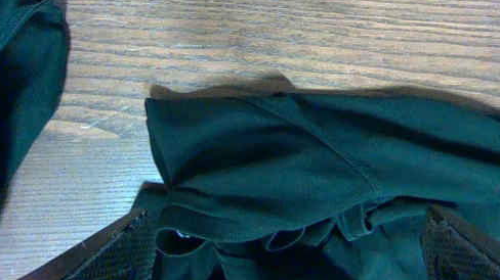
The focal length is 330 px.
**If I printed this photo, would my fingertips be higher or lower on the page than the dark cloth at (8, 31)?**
In the photo, the fingertips appear lower than the dark cloth at (8, 31).

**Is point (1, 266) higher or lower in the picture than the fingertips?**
Point (1, 266) is lower in the picture.

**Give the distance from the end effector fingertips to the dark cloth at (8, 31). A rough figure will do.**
My estimate: 21 centimeters.

